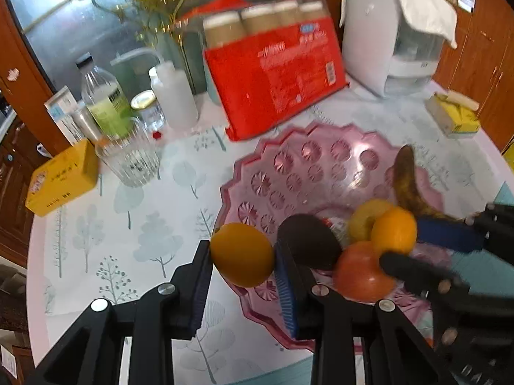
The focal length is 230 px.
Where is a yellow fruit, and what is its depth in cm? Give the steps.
Position in the image: (241, 252)
Endpoints: (221, 275), (263, 234)
Size in the image = √((263 − 221)² + (275 − 234)²) = 59 px
Real size ≈ 2.9 cm
Depth = focal length × real size / size in the image = 230 × 2.9 / 59 = 11.3 cm
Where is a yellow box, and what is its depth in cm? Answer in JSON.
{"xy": [70, 174], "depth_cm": 32.4}
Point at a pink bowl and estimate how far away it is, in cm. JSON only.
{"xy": [321, 169], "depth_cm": 29.2}
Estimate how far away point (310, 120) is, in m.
0.382
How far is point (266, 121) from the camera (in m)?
0.341
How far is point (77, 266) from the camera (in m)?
0.279
